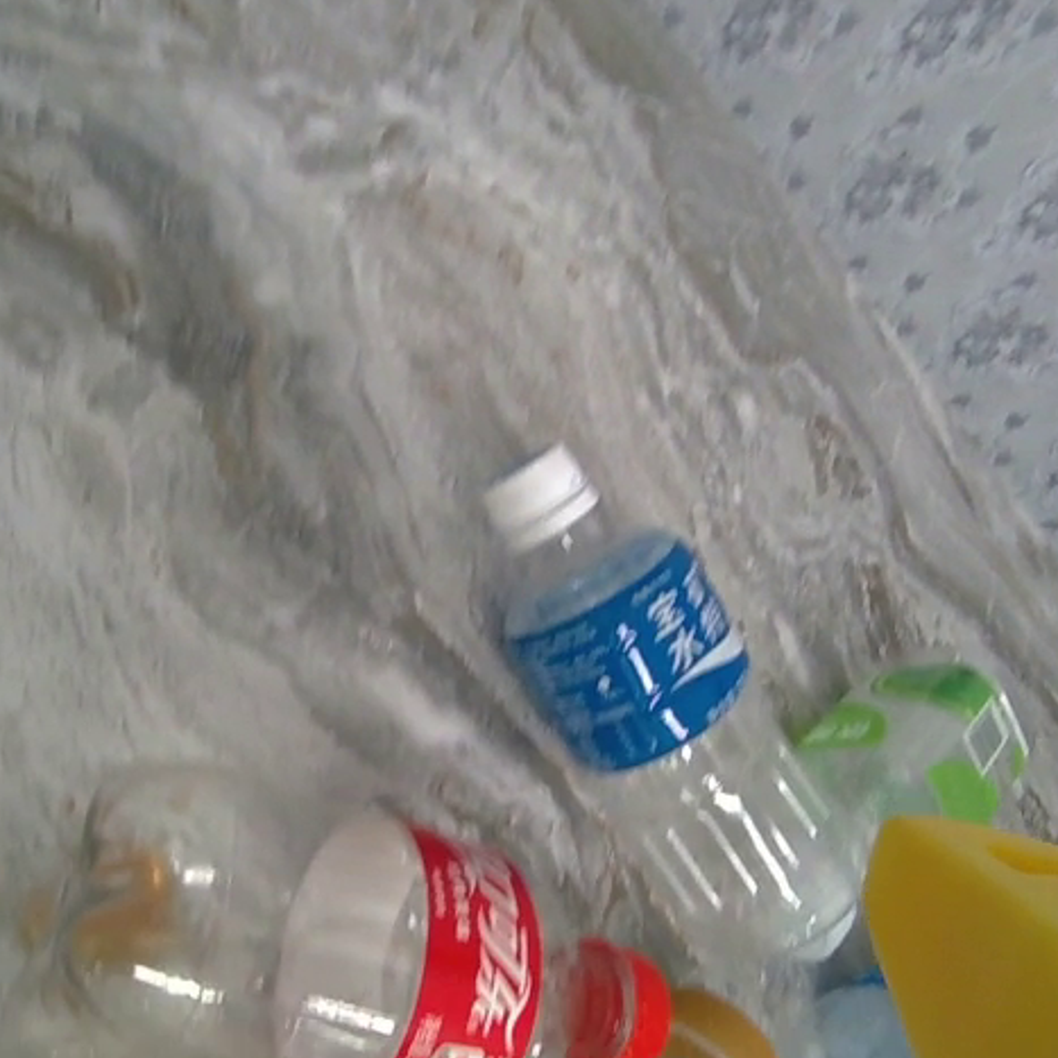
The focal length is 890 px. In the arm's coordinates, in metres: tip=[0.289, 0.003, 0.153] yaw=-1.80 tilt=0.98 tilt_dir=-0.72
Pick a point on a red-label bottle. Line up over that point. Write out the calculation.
Red-label bottle: pixel (399, 939)
Where the gripper would land: (70, 874)
Error right in the picture ≈ 0.050 m
Error up in the picture ≈ -0.013 m
Picture right, in the arm's axes = (cos(yaw), sin(yaw)) = (cos(-1.80), sin(-1.80)) = (-0.227, -0.974)
Picture up, in the arm's axes = (-sin(yaw), cos(yaw)) = (0.974, -0.227)
Move = error right × picture right + error up × picture up = 0.050 × (-0.227, -0.974) + (-0.013) × (0.974, -0.227) = (-0.024, -0.046) m
Target = tip + move = (0.289, 0.003) + (-0.024, -0.046) = (0.265, -0.043) m
Distance to move = √((-0.024)² + (-0.046)²) = 0.052 m
Lined up before moving (within 0.02 m)? 0.052 ≥ 0.02, so no
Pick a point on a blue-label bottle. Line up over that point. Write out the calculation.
Blue-label bottle: pixel (628, 653)
Where the gripper would land: (70, 874)
Error right in the picture ≈ 0.126 m
Error up in the picture ≈ 0.056 m
Picture right, in the arm's axes = (cos(yaw), sin(yaw)) = (cos(-1.80), sin(-1.80)) = (-0.227, -0.974)
Picture up, in the arm's axes = (-sin(yaw), cos(yaw)) = (0.974, -0.227)
Move = error right × picture right + error up × picture up = 0.126 × (-0.227, -0.974) + 0.056 × (0.974, -0.227) = (0.026, -0.135) m
Target = tip + move = (0.289, 0.003) + (0.026, -0.135) = (0.315, -0.132) m
Distance to move = √(0.026² + (-0.135)²) = 0.137 m
Lined up before moving (within 0.02 m)? 0.137 ≥ 0.02, so no
